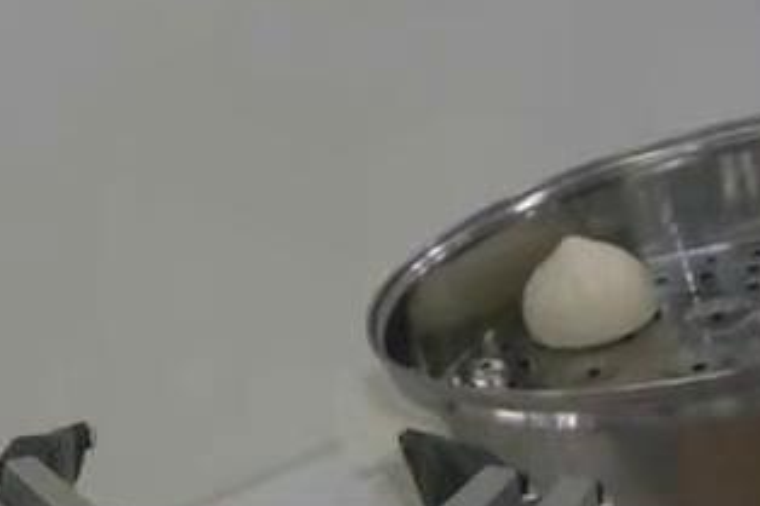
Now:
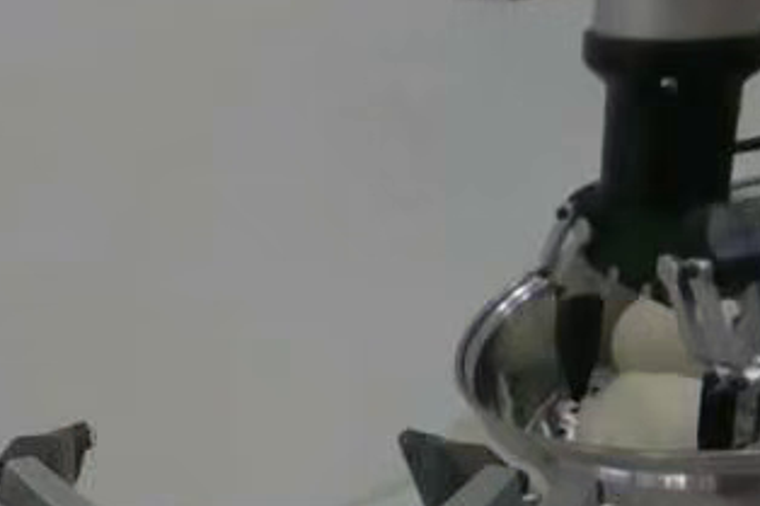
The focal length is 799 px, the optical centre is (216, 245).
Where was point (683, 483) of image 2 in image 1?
[574, 421]
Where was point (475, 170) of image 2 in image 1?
[403, 137]
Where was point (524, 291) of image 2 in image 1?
[439, 251]
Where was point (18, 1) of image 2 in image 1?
out of view
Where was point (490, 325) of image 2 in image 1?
[402, 285]
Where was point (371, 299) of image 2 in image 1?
[300, 263]
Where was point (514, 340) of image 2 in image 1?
[427, 299]
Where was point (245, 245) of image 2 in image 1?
[176, 208]
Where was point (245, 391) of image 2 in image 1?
[175, 354]
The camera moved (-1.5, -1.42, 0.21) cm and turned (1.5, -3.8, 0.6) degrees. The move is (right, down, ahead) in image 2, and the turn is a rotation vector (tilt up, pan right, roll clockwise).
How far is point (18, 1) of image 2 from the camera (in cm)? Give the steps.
Same point in image 1: out of view, so can't triangulate
Estimated depth ≈ 69.5 cm
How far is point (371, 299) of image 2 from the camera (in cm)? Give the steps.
Same point in image 1: (300, 263)
Lens distortion: small
Without the rotation = (300, 263) rotated by (-1.5, 3.8, -0.6) degrees = (354, 283)
Shift in x = 354 - 371 = -17 px
Pixels from centre = 354 - 216 = 138 px
Depth = (focal length * move right - pixels from centre * move ahead) / shift = (799 * (-1.5) - 138 * 0.21) / (-17) = (-1198.5 - 28.98) / (-17) = -1227.48 / (-17) = 72.2 cm
